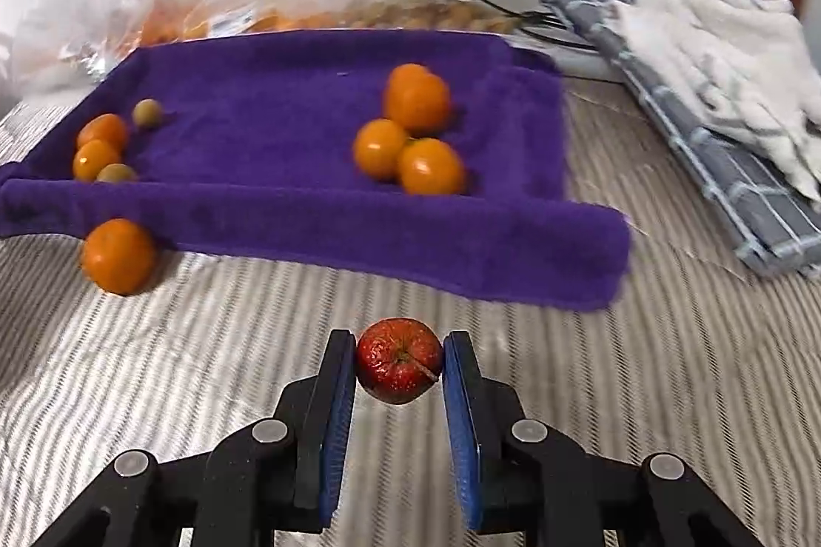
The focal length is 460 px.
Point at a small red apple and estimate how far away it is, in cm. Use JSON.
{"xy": [398, 360], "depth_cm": 10.6}
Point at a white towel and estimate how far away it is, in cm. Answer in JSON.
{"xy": [739, 35], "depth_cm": 21.5}
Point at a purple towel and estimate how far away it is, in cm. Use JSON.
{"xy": [280, 139], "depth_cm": 28.7}
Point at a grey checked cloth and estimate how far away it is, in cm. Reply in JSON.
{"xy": [783, 183], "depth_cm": 21.0}
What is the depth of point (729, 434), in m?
0.138
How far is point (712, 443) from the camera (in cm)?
13.7
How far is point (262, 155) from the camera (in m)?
0.274
